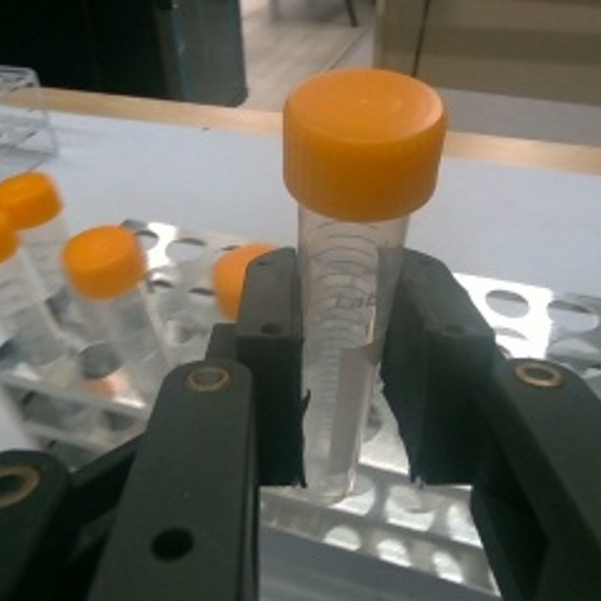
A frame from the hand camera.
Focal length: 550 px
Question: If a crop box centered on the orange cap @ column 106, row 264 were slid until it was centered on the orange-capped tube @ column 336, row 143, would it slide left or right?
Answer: right

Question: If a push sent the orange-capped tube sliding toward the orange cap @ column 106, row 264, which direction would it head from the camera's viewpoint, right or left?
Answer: left

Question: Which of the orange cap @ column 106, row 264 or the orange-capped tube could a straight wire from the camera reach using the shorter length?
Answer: the orange-capped tube

